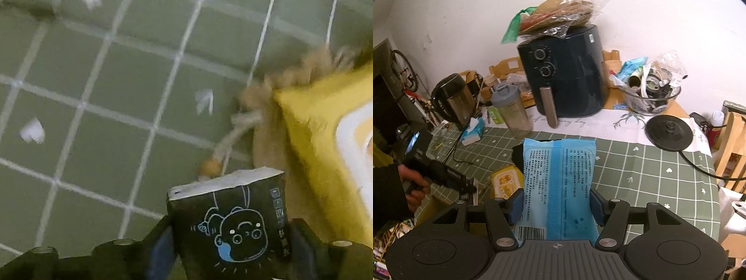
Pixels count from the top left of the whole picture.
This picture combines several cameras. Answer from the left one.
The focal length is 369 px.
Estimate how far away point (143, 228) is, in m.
0.206
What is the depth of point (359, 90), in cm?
20.2
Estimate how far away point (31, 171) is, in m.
0.198
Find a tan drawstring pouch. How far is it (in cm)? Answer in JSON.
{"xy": [267, 137], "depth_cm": 22.0}
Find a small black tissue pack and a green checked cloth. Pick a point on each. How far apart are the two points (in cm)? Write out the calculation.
Small black tissue pack: at (237, 247), depth ≈ 12.6 cm
Green checked cloth: at (64, 88), depth ≈ 21.1 cm
Gap in the image plane ≈ 12.8 cm
Depth gap = 21.1 - 12.6 = 8.5 cm
Total distance = sqrt(gap in the image plane^2 + depth gap^2) = sqrt(12.8^2 + 8.5^2) = 15.4 cm
